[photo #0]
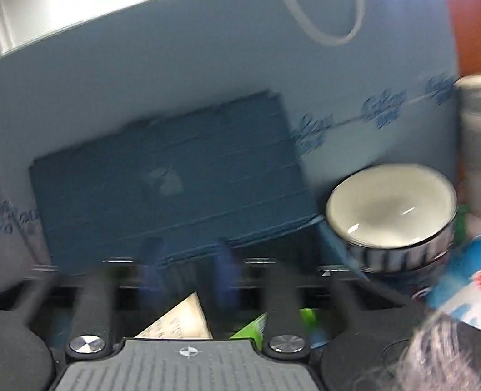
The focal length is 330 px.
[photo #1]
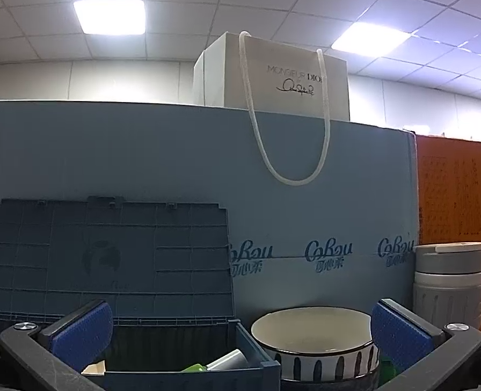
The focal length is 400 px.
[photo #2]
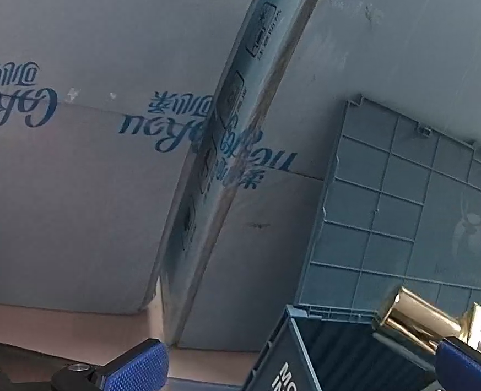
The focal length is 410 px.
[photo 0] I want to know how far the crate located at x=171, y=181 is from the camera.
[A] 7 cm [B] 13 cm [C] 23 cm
C
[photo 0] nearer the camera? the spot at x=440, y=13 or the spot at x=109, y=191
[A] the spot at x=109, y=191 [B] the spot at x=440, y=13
A
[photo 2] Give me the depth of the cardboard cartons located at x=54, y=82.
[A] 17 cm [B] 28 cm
A
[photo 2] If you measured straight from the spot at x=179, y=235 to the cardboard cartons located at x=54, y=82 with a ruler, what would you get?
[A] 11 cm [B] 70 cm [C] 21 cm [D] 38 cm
A
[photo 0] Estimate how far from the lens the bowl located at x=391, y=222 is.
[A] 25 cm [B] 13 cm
A
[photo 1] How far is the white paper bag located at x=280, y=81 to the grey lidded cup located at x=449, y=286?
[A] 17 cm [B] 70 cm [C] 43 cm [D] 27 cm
D
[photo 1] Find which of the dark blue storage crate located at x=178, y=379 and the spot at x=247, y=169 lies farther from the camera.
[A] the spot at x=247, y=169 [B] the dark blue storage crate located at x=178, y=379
A
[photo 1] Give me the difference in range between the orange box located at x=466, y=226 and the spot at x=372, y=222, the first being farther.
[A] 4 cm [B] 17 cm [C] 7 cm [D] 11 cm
C
